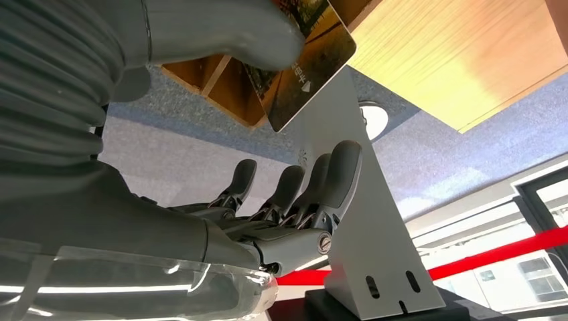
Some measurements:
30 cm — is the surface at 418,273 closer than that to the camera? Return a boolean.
False
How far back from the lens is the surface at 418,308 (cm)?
46.4 cm.
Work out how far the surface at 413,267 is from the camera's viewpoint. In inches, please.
19.9 in.
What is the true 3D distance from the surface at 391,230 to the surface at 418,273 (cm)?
8.5 cm.
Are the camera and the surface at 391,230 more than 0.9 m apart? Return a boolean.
False
